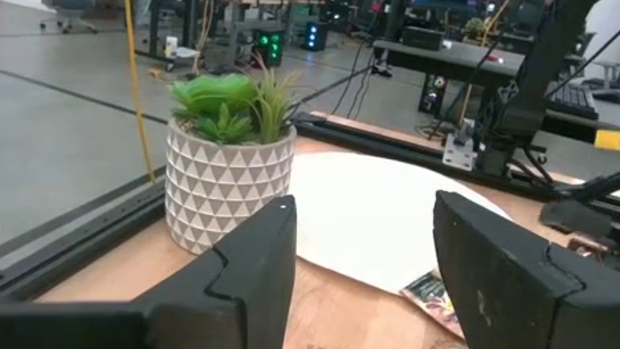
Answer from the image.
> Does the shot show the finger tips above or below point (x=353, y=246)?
In the shot, the finger tips are above point (x=353, y=246).
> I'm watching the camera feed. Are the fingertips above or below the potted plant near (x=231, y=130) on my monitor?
The fingertips appear below the potted plant near (x=231, y=130) in the image.
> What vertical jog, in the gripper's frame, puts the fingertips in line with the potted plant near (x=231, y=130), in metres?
It's 0.08 metres down in the gripper's frame.
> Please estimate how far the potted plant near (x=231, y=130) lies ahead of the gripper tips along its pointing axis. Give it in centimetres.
It's 28 centimetres.
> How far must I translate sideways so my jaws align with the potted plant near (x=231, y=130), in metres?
0.10 metres to the left, approximately.
